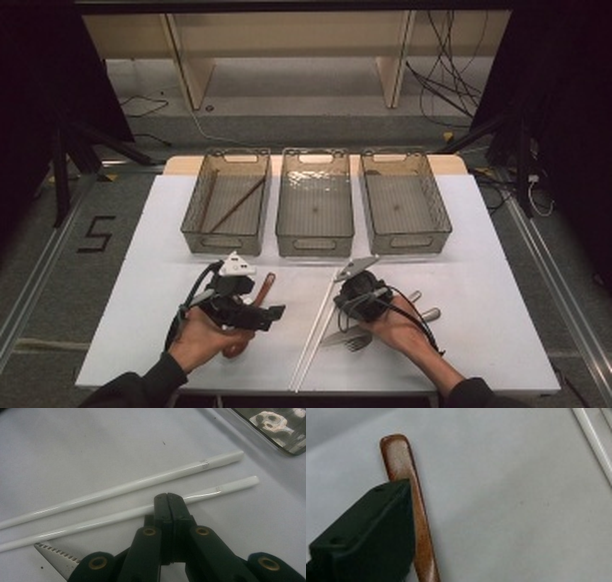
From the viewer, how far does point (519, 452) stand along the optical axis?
194mm

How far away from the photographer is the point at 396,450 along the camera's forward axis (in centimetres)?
18.5

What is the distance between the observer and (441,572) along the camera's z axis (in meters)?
0.17

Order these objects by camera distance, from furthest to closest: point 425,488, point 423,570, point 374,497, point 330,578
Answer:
1. point 425,488
2. point 423,570
3. point 374,497
4. point 330,578

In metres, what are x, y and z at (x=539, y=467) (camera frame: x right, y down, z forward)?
(0.048, -0.017, 0.191)

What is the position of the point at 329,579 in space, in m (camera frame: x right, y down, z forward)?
(-0.024, 0.016, 0.067)

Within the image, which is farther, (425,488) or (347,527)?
(425,488)

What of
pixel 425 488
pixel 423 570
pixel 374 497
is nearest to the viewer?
pixel 374 497

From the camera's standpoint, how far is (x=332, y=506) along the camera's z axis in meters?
0.18

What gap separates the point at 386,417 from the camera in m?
0.20

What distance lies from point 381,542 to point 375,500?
1.2 centimetres

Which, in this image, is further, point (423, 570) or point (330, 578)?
point (423, 570)

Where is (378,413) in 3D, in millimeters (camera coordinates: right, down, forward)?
(-47, -49, 202)

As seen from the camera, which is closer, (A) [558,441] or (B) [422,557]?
(B) [422,557]

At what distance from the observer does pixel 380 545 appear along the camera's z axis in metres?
0.08

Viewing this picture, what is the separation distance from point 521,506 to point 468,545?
3.7 cm

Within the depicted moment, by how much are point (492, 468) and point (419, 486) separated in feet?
0.14

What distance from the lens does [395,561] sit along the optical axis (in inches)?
3.33

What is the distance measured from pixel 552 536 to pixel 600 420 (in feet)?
0.29

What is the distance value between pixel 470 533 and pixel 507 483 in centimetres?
3.6

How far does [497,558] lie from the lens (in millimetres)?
171

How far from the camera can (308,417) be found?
0.657 feet
